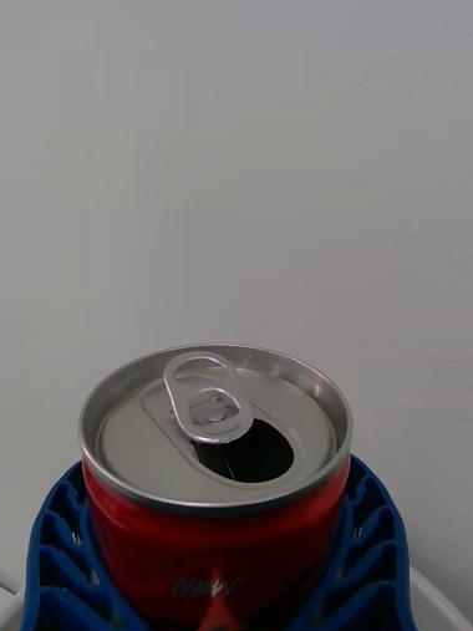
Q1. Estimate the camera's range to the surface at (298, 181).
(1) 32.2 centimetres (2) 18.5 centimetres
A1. (2)

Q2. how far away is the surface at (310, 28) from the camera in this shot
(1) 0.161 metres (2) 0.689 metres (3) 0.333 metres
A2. (1)

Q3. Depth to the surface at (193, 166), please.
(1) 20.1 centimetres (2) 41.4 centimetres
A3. (1)

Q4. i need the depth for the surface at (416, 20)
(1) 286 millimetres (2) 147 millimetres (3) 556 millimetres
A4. (2)

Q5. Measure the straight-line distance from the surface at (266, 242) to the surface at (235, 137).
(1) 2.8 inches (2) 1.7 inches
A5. (2)

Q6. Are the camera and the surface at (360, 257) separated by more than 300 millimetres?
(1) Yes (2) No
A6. (2)

